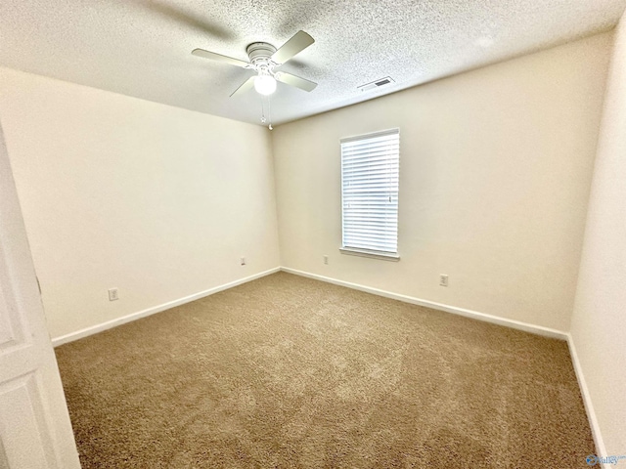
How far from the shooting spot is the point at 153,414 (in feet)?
5.08

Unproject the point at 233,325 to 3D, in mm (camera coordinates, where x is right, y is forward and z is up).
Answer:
(-836, 2617, -959)

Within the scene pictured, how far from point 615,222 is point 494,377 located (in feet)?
3.97

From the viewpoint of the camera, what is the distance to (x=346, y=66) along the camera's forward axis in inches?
84.2

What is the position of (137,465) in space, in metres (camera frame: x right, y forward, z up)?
(-0.88, 1.25, -1.16)

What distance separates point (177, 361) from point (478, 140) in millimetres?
3303

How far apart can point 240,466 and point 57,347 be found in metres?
2.27

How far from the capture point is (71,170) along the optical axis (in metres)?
2.34

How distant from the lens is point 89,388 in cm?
179

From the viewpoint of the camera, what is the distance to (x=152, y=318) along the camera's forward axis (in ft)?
9.37

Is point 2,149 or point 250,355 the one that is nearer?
point 2,149

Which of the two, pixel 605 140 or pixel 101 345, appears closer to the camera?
pixel 605 140

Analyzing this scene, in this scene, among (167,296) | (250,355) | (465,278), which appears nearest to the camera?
(250,355)

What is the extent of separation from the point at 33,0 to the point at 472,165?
3.22 metres

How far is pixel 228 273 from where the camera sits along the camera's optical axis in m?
3.70

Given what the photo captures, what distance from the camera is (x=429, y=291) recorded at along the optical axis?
285 cm

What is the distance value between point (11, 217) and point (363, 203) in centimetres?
296

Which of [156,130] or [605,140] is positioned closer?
[605,140]

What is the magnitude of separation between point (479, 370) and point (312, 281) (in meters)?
2.37

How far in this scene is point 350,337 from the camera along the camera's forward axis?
2334mm

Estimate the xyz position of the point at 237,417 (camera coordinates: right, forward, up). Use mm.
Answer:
(-461, 1517, -1115)

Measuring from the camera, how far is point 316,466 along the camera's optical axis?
1.23 meters

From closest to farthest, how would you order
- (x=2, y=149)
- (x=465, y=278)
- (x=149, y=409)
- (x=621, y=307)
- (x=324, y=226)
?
(x=2, y=149) → (x=621, y=307) → (x=149, y=409) → (x=465, y=278) → (x=324, y=226)
